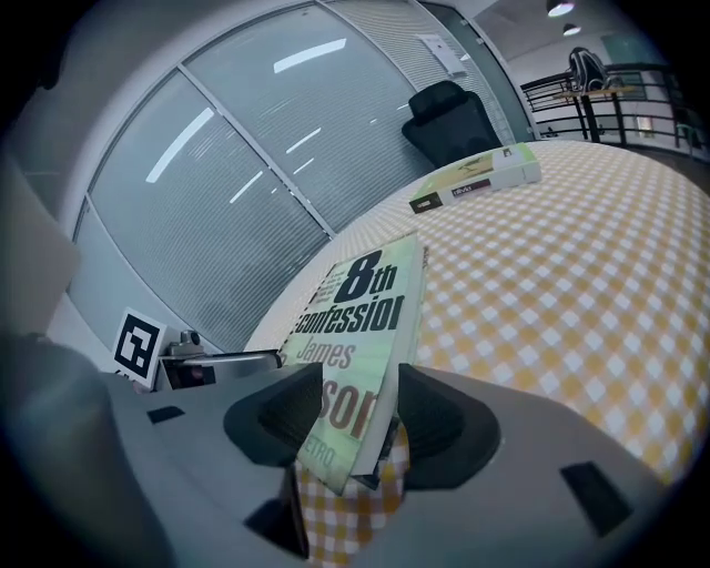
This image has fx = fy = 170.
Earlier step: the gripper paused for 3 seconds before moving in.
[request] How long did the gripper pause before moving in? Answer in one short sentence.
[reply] It paused for 3 seconds.
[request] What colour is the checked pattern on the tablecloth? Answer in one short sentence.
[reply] The tablecloth has a yellow and white checked pattern.
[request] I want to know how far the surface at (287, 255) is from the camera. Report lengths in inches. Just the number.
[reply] 35.0
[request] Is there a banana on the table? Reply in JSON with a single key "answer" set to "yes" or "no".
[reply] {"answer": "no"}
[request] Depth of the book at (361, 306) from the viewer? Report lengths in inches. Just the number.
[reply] 5.5
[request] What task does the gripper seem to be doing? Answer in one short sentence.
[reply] The gripper seems to be picking up or placing a book on the table.
